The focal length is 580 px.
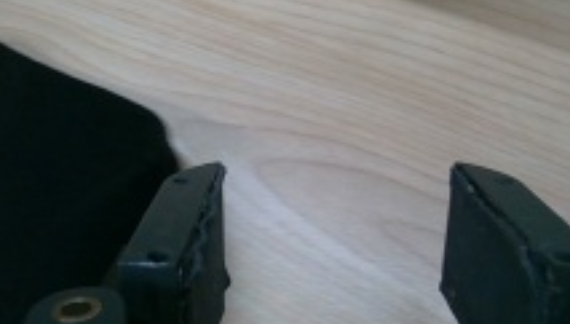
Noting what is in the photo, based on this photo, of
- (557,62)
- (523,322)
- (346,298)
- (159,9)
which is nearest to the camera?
(523,322)

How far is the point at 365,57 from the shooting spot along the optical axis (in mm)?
178

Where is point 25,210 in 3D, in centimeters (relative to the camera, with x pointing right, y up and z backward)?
(-7.6, -1.4, -17.1)

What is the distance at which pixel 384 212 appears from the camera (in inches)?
6.15

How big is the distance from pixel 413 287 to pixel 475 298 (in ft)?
0.185

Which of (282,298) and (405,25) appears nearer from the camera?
(282,298)

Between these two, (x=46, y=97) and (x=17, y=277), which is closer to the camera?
(x=17, y=277)

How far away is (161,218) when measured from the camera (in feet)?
0.273

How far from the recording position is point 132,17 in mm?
198

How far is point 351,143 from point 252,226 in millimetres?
37

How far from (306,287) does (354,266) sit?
1.4 centimetres

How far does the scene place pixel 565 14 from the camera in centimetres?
17.5

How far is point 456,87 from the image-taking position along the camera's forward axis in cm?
17.0

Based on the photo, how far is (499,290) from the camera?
8.3 cm

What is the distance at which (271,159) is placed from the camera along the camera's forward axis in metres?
0.168

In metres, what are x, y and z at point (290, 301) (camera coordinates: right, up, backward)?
(0.001, -0.036, -0.150)

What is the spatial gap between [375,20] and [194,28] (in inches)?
2.33

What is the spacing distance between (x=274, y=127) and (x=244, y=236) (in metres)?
0.034

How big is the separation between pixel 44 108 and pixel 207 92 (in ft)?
0.174

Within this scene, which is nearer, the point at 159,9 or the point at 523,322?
the point at 523,322

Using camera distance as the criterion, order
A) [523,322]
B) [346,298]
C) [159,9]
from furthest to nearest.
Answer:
[159,9] > [346,298] > [523,322]

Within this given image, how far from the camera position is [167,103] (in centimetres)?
18.1

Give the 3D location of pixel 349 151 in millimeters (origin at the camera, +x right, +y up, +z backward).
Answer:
(18, 3, -165)
